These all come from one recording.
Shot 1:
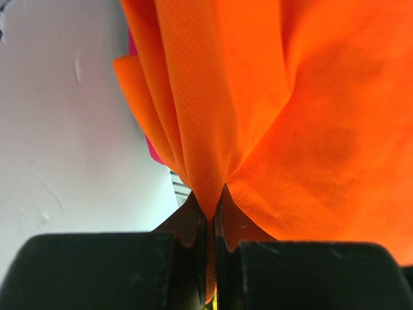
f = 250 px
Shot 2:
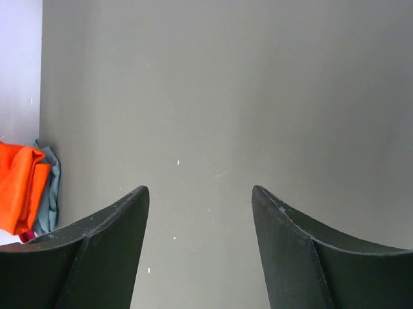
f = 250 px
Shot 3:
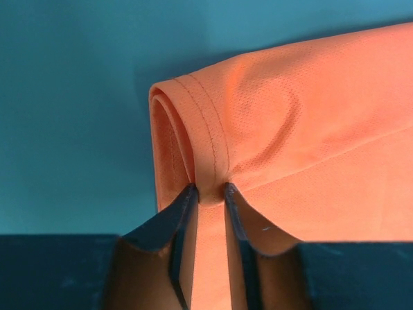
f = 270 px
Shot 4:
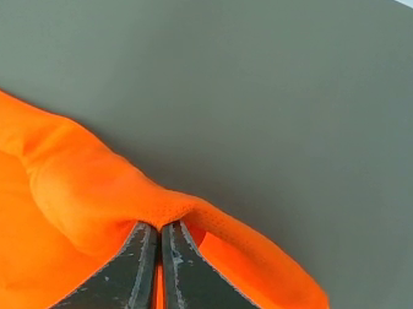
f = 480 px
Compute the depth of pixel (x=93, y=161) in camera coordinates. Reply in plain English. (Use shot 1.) Somewhere near 21.5 centimeters.
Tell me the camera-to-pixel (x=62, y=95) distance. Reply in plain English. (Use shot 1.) Close to 16.9 centimeters.
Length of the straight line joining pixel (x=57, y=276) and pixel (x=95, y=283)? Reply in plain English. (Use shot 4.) Estimated: 18.5 centimeters.
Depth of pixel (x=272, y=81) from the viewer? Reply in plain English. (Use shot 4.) About 27.7 centimeters from the camera.
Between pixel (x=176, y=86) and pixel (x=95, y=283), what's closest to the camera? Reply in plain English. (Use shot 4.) That would be pixel (x=95, y=283).
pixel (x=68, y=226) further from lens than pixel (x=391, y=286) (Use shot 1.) yes
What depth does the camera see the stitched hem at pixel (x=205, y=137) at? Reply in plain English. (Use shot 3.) 11.9 centimeters from the camera.
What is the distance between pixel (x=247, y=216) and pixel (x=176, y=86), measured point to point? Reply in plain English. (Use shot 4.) About 8.4 centimeters apart.
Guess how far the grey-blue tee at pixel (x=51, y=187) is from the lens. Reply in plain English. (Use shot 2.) That's 61.6 centimeters.
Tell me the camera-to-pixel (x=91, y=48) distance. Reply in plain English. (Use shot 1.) 18.4 centimeters.
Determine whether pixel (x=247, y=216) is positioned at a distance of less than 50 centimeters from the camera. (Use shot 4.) yes
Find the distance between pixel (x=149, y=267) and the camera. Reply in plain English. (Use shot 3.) Maybe 4.7 centimeters.
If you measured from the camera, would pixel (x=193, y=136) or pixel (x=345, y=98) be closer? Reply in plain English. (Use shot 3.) pixel (x=193, y=136)
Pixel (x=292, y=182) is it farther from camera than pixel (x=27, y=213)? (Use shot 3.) yes
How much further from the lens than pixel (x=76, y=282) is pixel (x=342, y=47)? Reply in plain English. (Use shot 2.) The gap is 14.4 centimeters.
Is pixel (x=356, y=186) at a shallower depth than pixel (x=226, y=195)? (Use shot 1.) no
